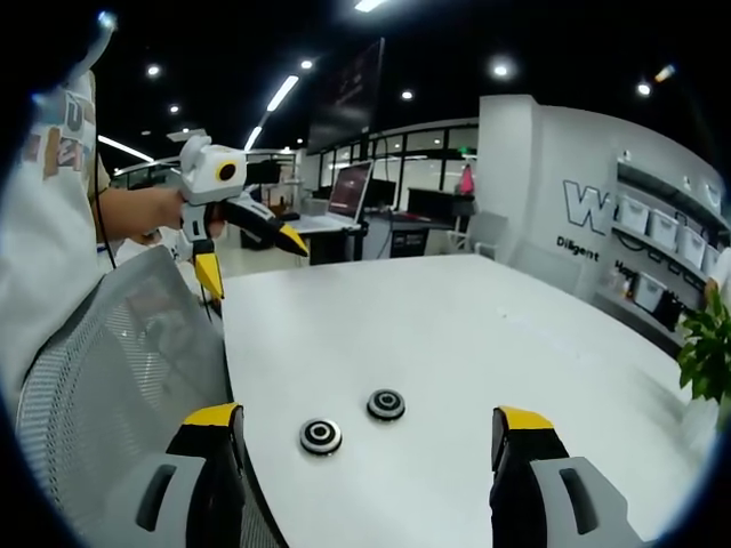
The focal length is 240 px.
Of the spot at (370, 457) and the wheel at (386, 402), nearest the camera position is the spot at (370, 457).
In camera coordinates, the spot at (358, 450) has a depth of two hundred twelve millimetres.
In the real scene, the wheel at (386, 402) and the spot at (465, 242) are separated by two thousand three hundred eighty-four millimetres, point to point.
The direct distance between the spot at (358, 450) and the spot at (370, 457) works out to fifteen millimetres.
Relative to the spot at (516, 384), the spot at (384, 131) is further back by three thousand two hundred sixty-one millimetres.
